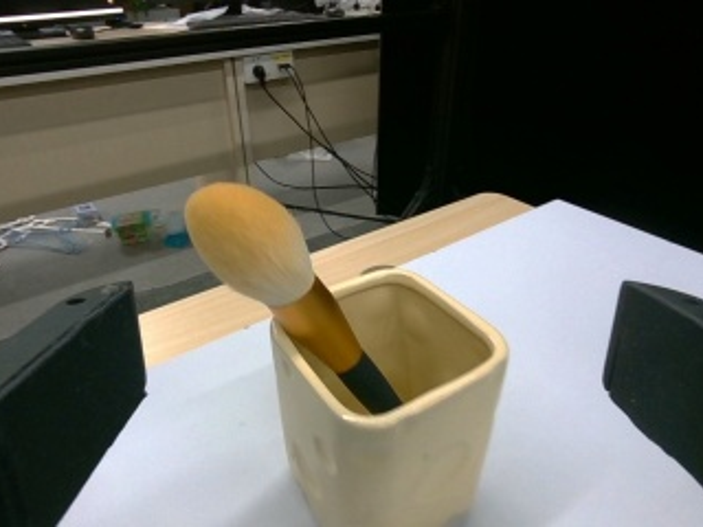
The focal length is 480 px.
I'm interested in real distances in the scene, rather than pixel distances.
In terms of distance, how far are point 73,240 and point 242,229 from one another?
1999 mm

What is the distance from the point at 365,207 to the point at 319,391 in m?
1.918

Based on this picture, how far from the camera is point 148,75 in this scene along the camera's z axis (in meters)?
1.316

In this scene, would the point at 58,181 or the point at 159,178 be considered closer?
the point at 58,181

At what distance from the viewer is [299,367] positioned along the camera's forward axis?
7.34 inches

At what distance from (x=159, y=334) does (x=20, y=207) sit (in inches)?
46.63

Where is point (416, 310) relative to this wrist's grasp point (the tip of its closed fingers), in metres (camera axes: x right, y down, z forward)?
(0.027, 0.016, 0.130)

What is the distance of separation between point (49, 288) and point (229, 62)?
961 mm

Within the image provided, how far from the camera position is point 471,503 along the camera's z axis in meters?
0.254

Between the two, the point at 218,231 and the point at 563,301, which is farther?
the point at 563,301

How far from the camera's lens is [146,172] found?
144.5 centimetres

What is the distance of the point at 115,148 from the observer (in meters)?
1.359

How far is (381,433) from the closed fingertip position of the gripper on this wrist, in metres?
0.072

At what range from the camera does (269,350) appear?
0.355 m

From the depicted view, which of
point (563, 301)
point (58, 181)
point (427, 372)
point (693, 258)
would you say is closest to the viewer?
point (427, 372)

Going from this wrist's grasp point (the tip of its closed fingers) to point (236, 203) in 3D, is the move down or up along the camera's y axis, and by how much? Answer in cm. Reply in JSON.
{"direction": "up", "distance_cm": 3.0}

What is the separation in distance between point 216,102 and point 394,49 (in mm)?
568

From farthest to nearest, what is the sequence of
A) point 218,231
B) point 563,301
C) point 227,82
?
1. point 227,82
2. point 563,301
3. point 218,231

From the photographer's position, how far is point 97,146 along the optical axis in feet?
4.359

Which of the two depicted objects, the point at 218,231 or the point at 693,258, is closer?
the point at 218,231

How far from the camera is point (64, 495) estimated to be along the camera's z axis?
66mm

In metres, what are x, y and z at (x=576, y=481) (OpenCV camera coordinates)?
(0.124, 0.120, 0.265)

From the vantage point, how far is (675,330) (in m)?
0.066

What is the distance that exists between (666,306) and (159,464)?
281mm

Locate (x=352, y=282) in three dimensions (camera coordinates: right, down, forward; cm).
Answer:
(0.0, 0.9, 23.6)

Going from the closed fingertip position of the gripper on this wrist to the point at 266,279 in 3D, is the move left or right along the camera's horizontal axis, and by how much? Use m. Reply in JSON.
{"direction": "left", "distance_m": 0.037}

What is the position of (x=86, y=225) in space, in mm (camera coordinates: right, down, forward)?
(-1101, -160, 1940)
